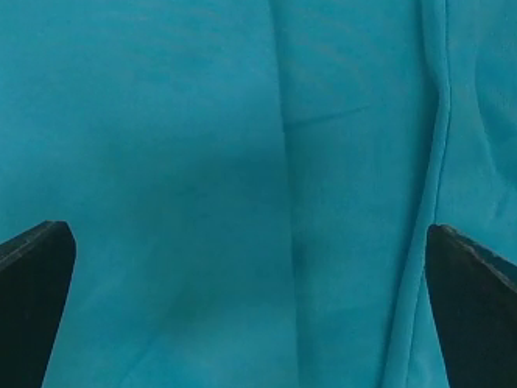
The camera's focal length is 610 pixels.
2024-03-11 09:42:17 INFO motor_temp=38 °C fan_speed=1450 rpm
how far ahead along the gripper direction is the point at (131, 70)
approx. 6 cm
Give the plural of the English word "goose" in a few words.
Geese
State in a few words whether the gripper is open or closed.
It is open
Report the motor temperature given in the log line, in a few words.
38 °C
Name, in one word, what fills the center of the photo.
Fabric
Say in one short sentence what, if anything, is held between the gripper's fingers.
Nothing is held between the gripper's fingers.
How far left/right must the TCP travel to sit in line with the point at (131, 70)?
left 4 cm
